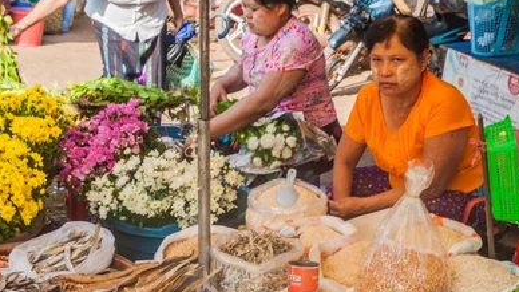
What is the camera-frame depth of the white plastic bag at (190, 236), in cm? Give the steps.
Opposite edges: (153, 257), (237, 230)
Physical size parallel to the image plane ≈ 37.7 cm
Apparent size = √((237 - 153)² + (257 - 230)²) = 88 px
Focal length ≈ 750 px
Distance = focal length · physical size / apparent size = 750 · 37.7 / 88 = 321.3 cm
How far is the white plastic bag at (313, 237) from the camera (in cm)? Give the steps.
Opposite edges: (280, 233), (356, 231)
Physical size parallel to the image plane ≈ 32.4 cm
Apparent size = √((356 - 280)² + (233 - 231)²) = 76 px
Distance = focal length · physical size / apparent size = 750 · 32.4 / 76 = 319.7 cm
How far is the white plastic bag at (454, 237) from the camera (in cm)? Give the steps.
Opposite edges: (432, 215), (481, 246)
Physical size parallel to the image plane ≈ 24.6 cm
Apparent size = √((481 - 432)² + (246 - 215)²) = 58 px
Distance = focal length · physical size / apparent size = 750 · 24.6 / 58 = 318.1 cm
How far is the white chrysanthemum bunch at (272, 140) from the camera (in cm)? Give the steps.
Opposite edges: (240, 148), (295, 118)
Physical size parallel to the image plane ≈ 32.4 cm
Apparent size = √((295 - 240)² + (148 - 118)²) = 63 px
Distance = focal length · physical size / apparent size = 750 · 32.4 / 63 = 385.7 cm
